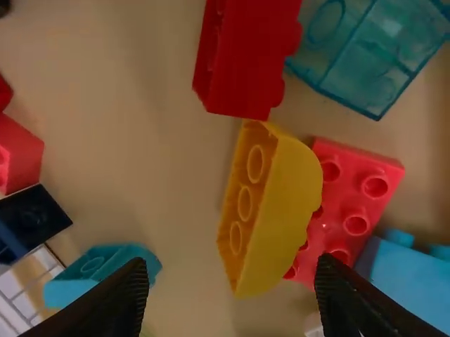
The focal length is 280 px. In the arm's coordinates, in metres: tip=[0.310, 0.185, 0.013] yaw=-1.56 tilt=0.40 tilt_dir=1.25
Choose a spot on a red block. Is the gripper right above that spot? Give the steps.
Red block: pixel (249, 60)
Spot straight below the gripper: (233, 269)
Error right in the picture ≈ 0.005 m
Error up in the picture ≈ 0.067 m
Picture right, in the arm's axes = (cos(yaw), sin(yaw)) = (cos(-1.56), sin(-1.56)) = (0.011, -1.000)
Picture up, in the arm's axes = (-sin(yaw), cos(yaw)) = (1.000, 0.011)
Move = error right × picture right + error up × picture up = 0.005 × (0.011, -1.000) + 0.067 × (1.000, 0.011) = (0.067, -0.004) m
New position = tip + move = (0.310, 0.185) + (0.067, -0.004) = (0.377, 0.181) m
Distance to move = √(0.067² + (-0.004)²) = 0.067 m
Lined up (within 0.02 m)? 0.067 ≥ 0.02, so no
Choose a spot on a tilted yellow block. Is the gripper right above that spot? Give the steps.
Tilted yellow block: pixel (275, 214)
Spot straight below the gripper: (233, 269)
Error right in the picture ≈ 0.013 m
Error up in the picture ≈ 0.023 m
Picture right, in the arm's axes = (cos(yaw), sin(yaw)) = (cos(-1.56), sin(-1.56)) = (0.011, -1.000)
Picture up, in the arm's axes = (-sin(yaw), cos(yaw)) = (1.000, 0.011)
Move = error right × picture right + error up × picture up = 0.013 × (0.011, -1.000) + 0.023 × (1.000, 0.011) = (0.023, -0.013) m
New position = tip + move = (0.310, 0.185) + (0.023, -0.013) = (0.333, 0.172) m
Distance to move = √(0.023² + (-0.013)²) = 0.026 m
Lined up (within 0.02 m)? 0.026 ≥ 0.02, so no
